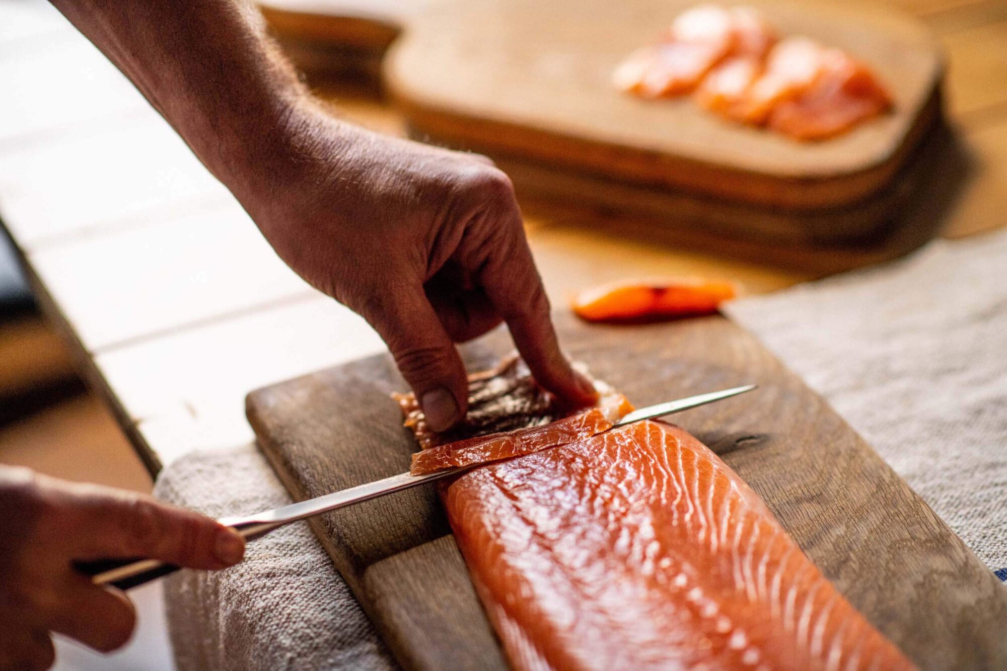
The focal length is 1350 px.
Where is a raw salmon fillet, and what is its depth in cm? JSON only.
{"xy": [502, 413], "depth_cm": 55.9}
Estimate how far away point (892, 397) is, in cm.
61.8
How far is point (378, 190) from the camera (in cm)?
53.9
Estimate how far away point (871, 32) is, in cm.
82.9
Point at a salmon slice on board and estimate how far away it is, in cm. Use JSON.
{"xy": [810, 91], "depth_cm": 73.8}
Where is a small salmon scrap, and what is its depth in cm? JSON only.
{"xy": [650, 299], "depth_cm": 63.1}
